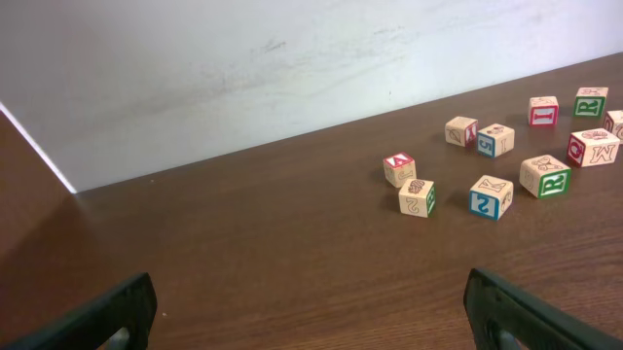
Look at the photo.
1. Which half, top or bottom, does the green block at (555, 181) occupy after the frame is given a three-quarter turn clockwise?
Top
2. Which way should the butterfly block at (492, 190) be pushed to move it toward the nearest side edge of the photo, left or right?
Right
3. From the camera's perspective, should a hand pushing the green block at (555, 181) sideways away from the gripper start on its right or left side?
Left
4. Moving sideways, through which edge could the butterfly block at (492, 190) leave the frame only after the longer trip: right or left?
Left
